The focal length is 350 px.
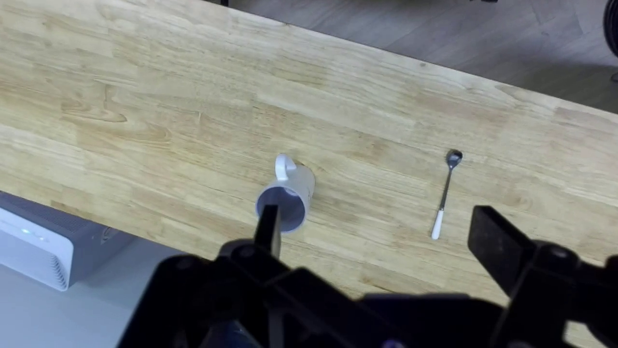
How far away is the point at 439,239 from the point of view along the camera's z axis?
2.189ft

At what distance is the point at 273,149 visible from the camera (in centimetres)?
66.5

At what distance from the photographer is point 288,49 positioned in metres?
0.597

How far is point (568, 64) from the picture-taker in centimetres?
113.0

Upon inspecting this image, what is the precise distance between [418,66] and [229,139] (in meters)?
0.360

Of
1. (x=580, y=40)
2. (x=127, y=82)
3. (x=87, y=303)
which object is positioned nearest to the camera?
(x=127, y=82)

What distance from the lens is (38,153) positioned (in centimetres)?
77.1

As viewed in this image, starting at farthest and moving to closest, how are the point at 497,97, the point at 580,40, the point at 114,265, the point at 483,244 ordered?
the point at 114,265 > the point at 580,40 > the point at 497,97 > the point at 483,244

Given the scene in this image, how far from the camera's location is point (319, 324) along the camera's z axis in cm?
7.9

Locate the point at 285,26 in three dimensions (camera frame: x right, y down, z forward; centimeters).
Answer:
(-4.1, -24.5, 58.5)

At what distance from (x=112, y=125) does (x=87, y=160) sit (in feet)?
0.359

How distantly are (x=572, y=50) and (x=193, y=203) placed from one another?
1217mm

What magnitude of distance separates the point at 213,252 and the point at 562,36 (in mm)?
1209

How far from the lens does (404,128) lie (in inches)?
23.89

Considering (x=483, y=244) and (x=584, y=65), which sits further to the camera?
(x=584, y=65)

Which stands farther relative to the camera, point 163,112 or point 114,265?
point 114,265

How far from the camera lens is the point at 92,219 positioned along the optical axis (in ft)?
2.655

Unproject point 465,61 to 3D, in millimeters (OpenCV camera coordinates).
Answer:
(517, -382, 1183)

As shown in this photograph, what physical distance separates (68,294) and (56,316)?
90mm

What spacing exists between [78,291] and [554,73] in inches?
70.45

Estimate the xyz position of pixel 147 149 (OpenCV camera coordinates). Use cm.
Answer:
(-33.0, -5.4, 71.6)

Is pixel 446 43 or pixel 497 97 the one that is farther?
pixel 446 43

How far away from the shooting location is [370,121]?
61.4 cm
